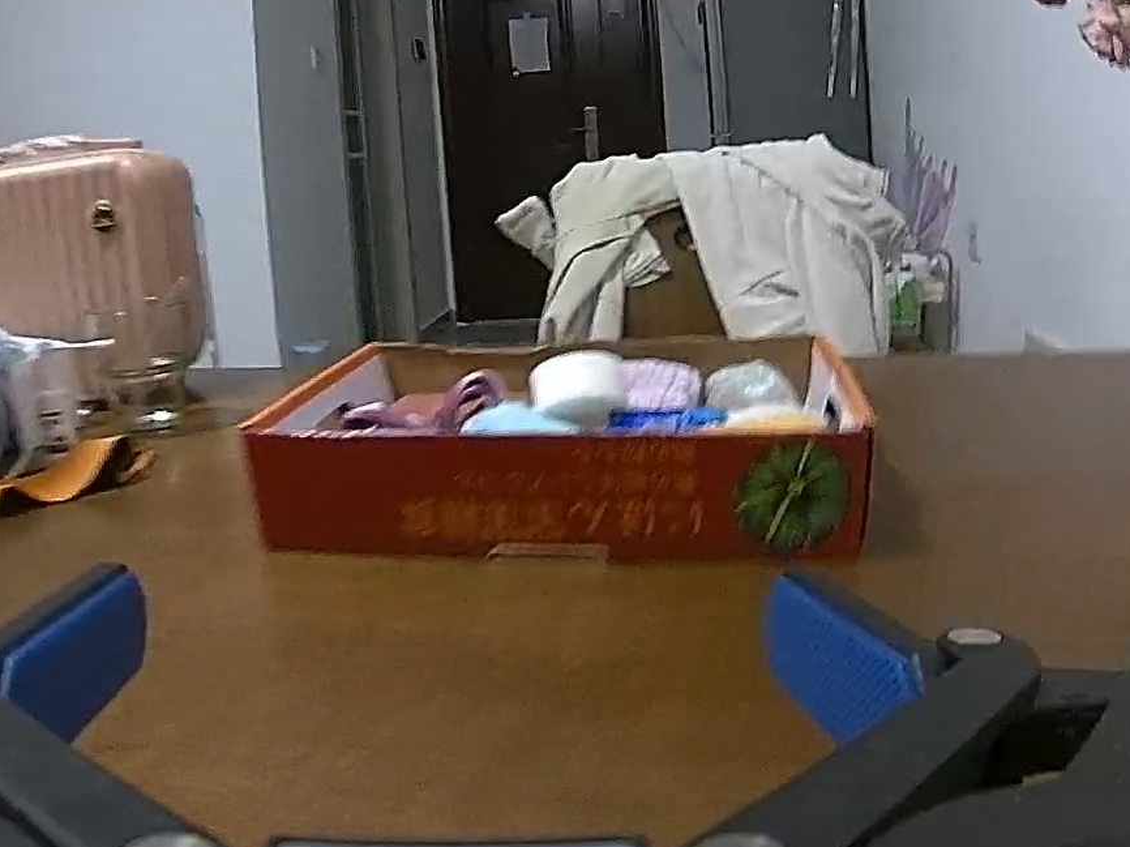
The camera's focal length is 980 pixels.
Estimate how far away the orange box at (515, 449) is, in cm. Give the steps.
Real span ≈ 32.3 cm
Endpoints: (244, 449), (872, 449)
Span in pixels = 872 − 244 = 628 px
Depth = focal length × real span ÷ span in pixels = 980 × 32.3 ÷ 628 = 50.4 cm
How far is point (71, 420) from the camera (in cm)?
70.7
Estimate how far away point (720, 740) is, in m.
0.322
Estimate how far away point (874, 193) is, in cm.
128.7
